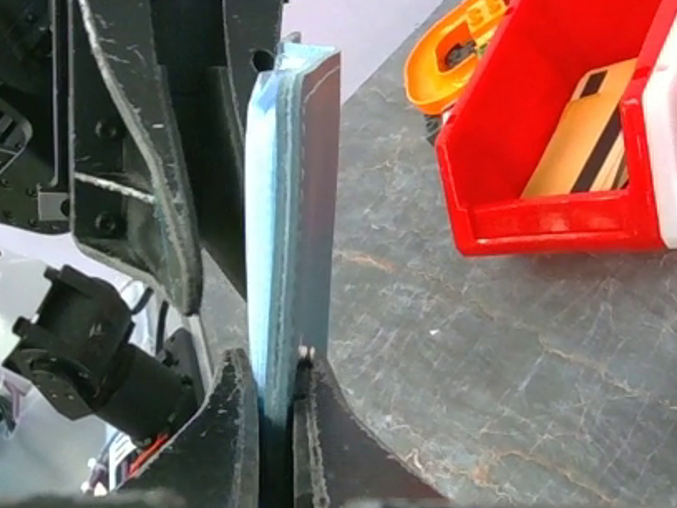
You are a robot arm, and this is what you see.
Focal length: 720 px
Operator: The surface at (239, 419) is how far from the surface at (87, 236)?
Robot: 14.1 centimetres
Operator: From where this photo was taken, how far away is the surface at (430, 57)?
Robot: 60.6 centimetres
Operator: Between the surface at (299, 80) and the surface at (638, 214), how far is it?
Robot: 26.7 centimetres
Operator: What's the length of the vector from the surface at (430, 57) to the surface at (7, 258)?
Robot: 36.8 centimetres
